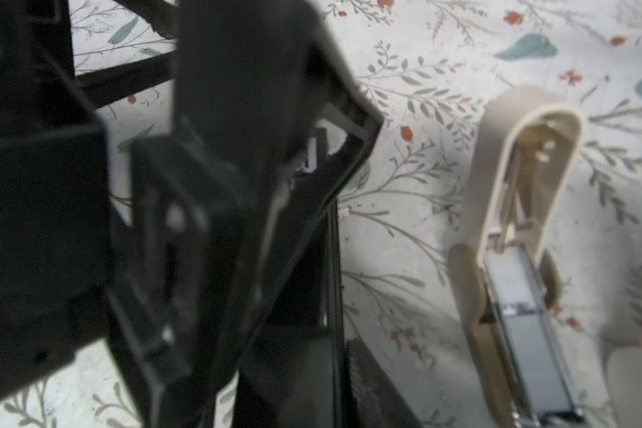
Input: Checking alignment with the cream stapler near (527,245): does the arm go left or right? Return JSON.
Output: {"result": "right"}
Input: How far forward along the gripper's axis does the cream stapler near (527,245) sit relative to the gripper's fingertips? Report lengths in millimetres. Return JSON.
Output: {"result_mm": 28}
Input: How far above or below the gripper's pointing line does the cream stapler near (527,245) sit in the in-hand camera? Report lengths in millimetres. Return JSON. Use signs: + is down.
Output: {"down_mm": -16}
